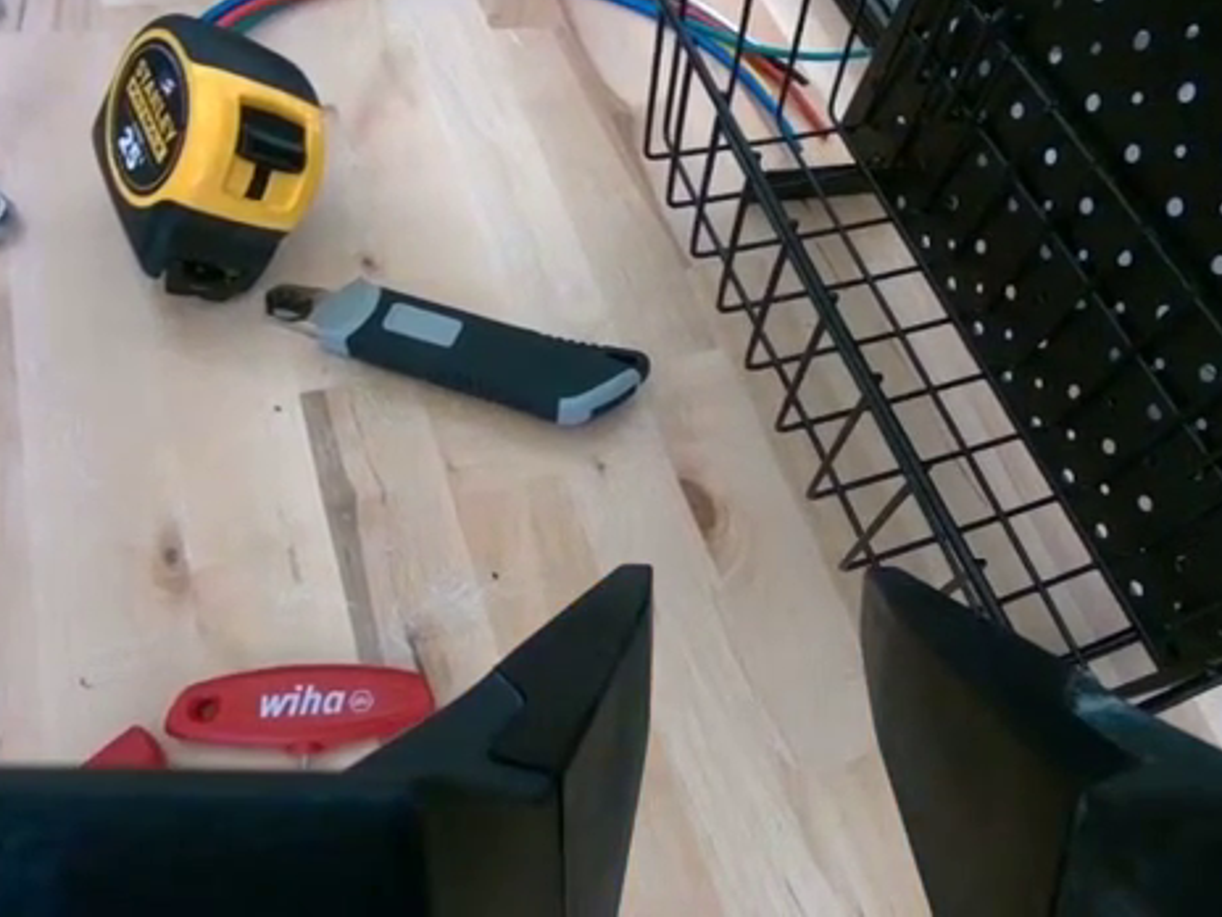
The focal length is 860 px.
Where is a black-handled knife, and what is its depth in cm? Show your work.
Position in the image: (557, 378)
Edges: (267, 301), (629, 396)
Size in the image = sqrt((629 - 267)**2 + (396 - 301)**2) = 374 px
Physical size ~ 14.9 cm
Distance from the camera = focal length * physical size / size in the image = 860 * 14.9 / 374 = 34.3 cm
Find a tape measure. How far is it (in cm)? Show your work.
Position in the image: (212, 122)
Edges: (145, 273), (258, 47)
Size in the image = sqrt((258 - 145)**2 + (273 - 47)**2) = 253 px
Physical size ~ 9.0 cm
Distance from the camera = focal length * physical size / size in the image = 860 * 9.0 / 253 = 30.6 cm
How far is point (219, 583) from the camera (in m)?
0.285
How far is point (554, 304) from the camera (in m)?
0.373
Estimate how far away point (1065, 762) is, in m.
0.061
